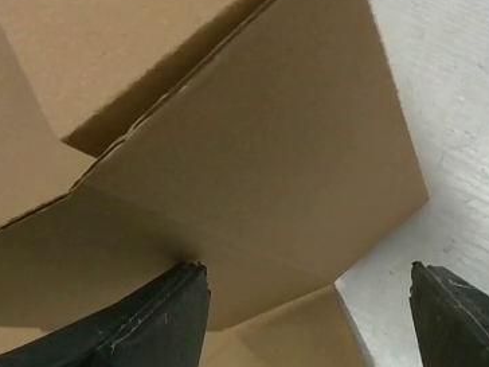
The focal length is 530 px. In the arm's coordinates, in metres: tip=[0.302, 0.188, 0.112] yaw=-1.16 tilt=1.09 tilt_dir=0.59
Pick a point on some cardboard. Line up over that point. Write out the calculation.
Cardboard: pixel (167, 90)
Spot straight below the gripper: (379, 274)
Error right in the picture ≈ -0.001 m
Error up in the picture ≈ 0.025 m
Picture right, in the arm's axes = (cos(yaw), sin(yaw)) = (cos(-1.16), sin(-1.16)) = (0.399, -0.917)
Picture up, in the arm's axes = (-sin(yaw), cos(yaw)) = (0.917, 0.399)
Move = error right * picture right + error up * picture up = -0.001 * (0.399, -0.917) + 0.025 * (0.917, 0.399) = (0.023, 0.011) m
New position = tip + move = (0.302, 0.188) + (0.023, 0.011) = (0.325, 0.199) m
Length of the move = sqrt(0.023^2 + 0.011^2) = 0.025 m
Lined up to begin with (within 0.02 m)? 0.025 >= 0.02, so no
